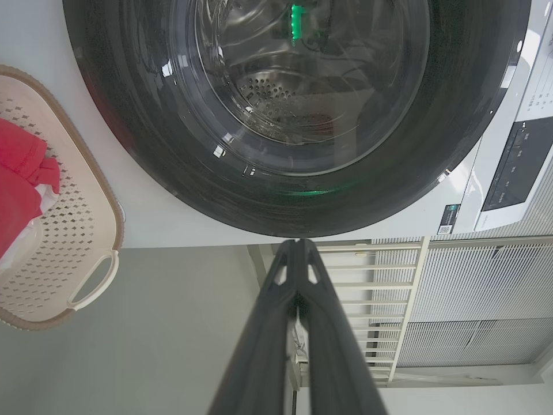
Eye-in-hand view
Please tell me the depth of the surface at column 387, row 315 as seen from the camera. Use inches. Reply in plain English.
=> I'd estimate 82.8 in.
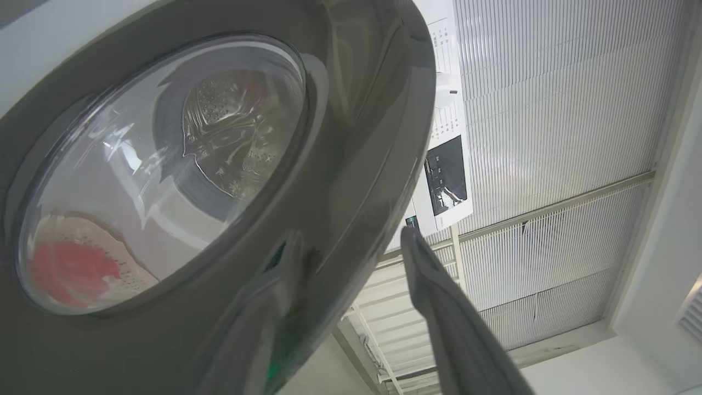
Please tell me the depth of the surface at column 390, row 293 as seen from the camera. Use inches. Reply in plain English.
=> I'd estimate 82.3 in.
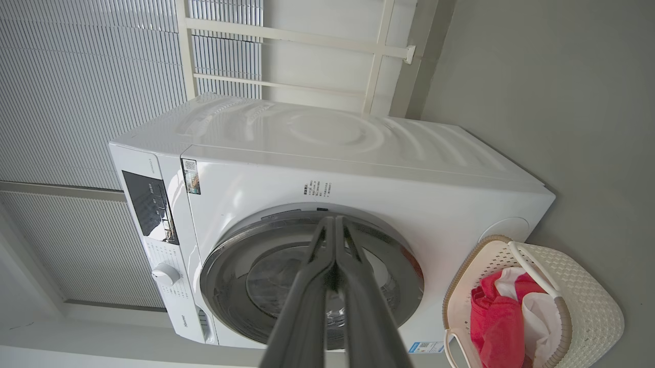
Please tell me the depth of the surface at column 126, row 251 as seen from the camera. Use inches. Reply in plain English.
=> I'd estimate 71.8 in.
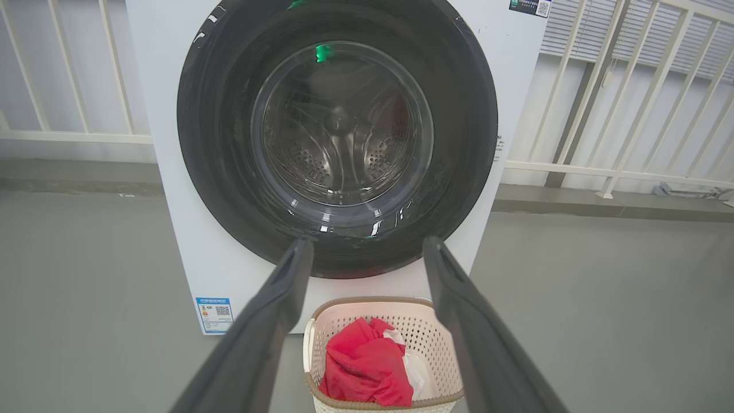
Please tell me the depth of the surface at column 422, row 293 as seen from the camera. Use inches. Reply in plain English.
=> I'd estimate 26.3 in.
